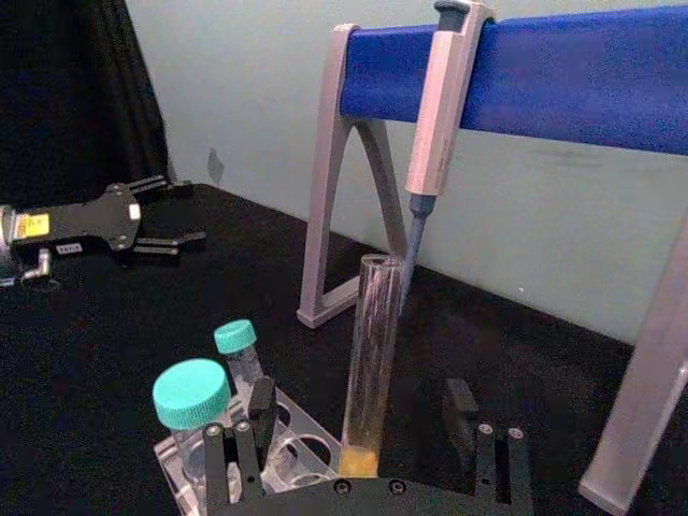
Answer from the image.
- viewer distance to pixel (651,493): 26.2 centimeters
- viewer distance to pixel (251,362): 24.0 centimeters
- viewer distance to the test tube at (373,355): 18.0 centimeters
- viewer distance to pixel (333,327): 43.2 centimeters
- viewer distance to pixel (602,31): 22.3 centimeters
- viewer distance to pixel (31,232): 34.5 centimeters
